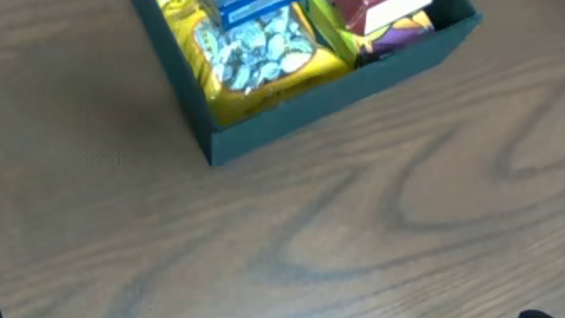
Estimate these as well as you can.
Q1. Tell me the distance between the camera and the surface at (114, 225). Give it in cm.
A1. Looks like 38.1 cm.

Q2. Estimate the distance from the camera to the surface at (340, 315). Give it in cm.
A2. 38.4 cm from the camera.

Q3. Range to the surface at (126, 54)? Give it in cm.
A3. 41.4 cm, roughly.

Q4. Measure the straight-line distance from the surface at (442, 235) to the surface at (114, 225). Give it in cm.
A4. Best guess: 23.8 cm.

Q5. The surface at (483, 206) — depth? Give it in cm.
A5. 41.7 cm, roughly.

